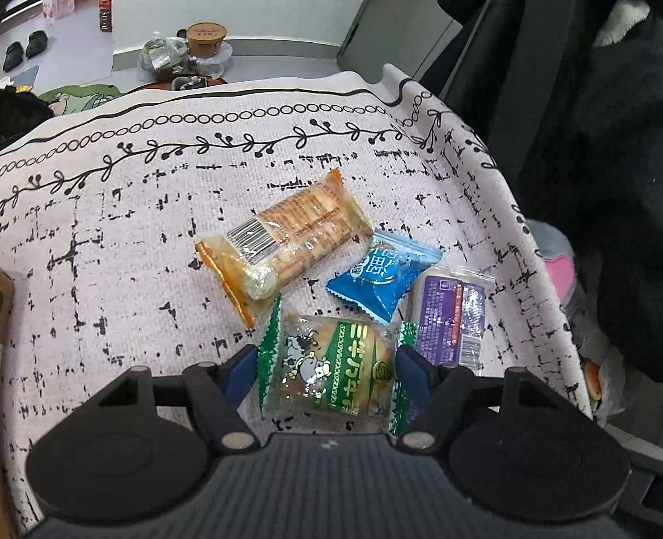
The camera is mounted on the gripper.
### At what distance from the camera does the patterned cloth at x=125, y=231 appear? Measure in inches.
6.0 in

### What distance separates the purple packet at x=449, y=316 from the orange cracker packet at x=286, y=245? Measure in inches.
3.9 in

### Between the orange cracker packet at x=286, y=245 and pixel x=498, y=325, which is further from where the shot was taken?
Pixel x=498, y=325

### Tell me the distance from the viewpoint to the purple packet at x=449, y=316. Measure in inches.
6.6 in

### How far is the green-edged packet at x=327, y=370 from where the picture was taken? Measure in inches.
5.4 in

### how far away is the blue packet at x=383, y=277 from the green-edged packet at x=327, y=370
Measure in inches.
2.3 in

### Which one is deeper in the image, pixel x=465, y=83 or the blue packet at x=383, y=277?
Pixel x=465, y=83

